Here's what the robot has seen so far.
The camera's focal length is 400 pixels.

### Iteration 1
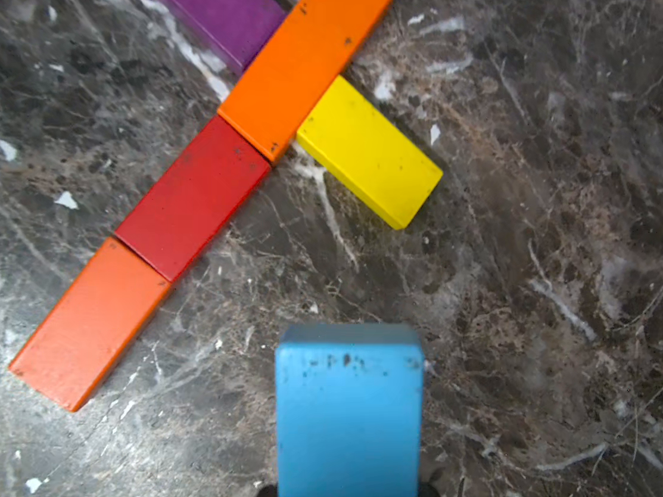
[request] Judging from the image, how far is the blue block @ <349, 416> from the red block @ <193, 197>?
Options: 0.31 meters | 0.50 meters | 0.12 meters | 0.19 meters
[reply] 0.12 meters

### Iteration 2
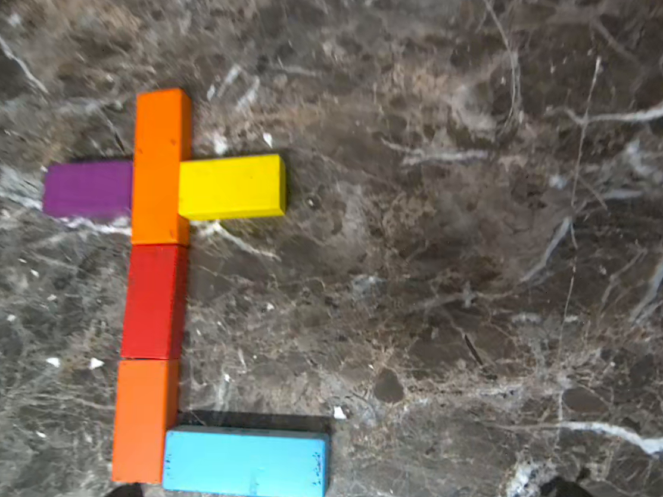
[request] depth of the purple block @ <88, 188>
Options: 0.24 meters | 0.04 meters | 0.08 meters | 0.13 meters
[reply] 0.24 meters
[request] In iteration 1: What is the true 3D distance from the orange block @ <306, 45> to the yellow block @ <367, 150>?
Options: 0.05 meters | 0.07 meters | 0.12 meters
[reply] 0.05 meters
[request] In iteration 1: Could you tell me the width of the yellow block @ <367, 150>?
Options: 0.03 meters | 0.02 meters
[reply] 0.03 meters
